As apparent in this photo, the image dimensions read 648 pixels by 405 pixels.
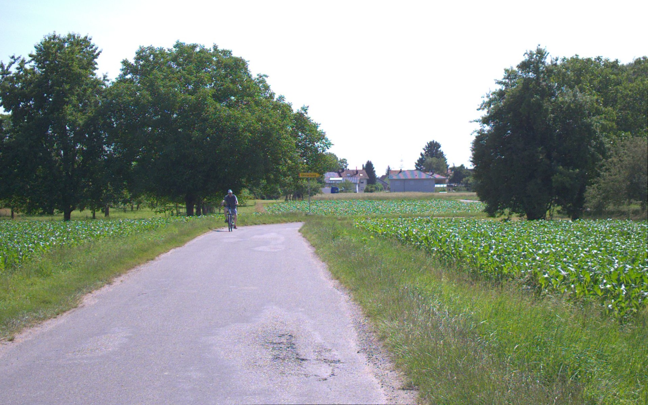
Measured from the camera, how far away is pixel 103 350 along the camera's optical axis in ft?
35.6

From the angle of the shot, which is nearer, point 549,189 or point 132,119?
point 549,189

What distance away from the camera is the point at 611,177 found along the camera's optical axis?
202 ft

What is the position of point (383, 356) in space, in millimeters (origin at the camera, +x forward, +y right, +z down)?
(10268, 544, 1392)

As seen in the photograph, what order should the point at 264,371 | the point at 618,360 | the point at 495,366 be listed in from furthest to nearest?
the point at 264,371 → the point at 618,360 → the point at 495,366

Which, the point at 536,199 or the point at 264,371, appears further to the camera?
the point at 536,199

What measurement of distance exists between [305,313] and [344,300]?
166 centimetres

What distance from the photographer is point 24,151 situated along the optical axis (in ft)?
261

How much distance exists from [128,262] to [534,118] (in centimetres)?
4751

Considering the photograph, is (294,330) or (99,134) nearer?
(294,330)

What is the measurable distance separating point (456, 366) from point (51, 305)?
24.9 feet

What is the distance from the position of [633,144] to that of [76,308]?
55.1 m

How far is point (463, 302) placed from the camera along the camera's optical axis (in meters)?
13.4

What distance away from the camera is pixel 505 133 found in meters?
66.3

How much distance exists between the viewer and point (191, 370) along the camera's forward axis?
951cm

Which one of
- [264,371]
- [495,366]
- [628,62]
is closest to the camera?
[495,366]

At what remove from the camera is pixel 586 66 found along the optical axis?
69.7 meters

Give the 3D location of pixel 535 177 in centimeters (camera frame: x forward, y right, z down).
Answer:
(6480, 1200, -116)

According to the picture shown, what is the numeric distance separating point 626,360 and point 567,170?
5726 cm

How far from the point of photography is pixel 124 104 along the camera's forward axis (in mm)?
78856

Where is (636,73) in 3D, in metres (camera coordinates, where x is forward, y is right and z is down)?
(72.02, 19.56, -7.72)

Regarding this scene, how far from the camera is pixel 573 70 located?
6632 centimetres

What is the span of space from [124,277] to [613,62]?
5856 cm
